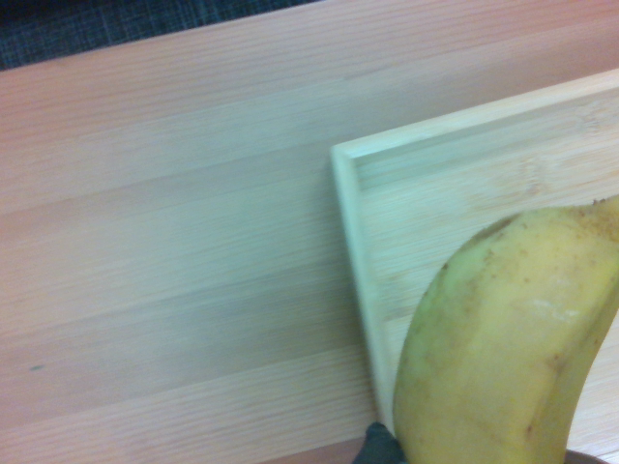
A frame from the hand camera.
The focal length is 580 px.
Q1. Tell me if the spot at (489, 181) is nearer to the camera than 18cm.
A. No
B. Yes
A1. A

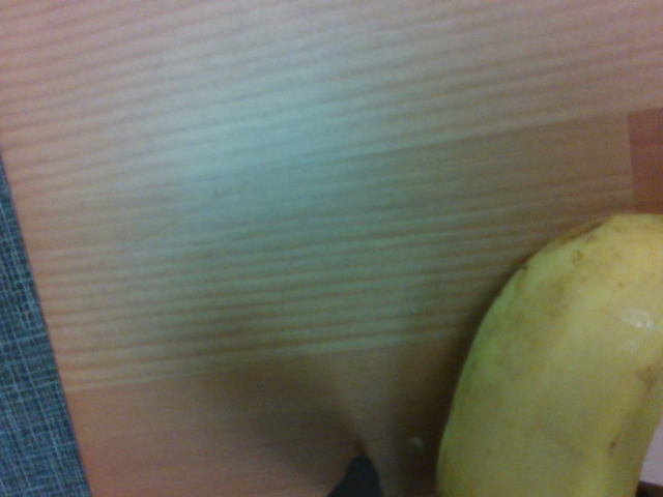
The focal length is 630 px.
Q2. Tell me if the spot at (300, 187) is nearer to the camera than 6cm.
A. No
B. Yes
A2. A

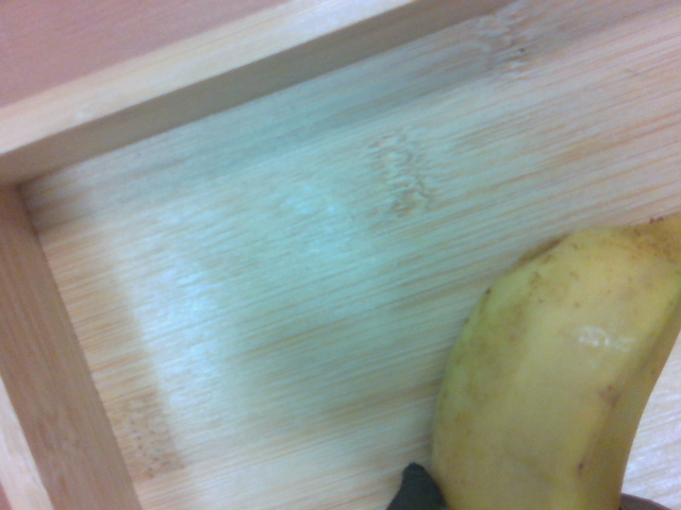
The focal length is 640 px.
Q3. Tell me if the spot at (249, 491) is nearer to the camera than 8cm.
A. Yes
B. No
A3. B

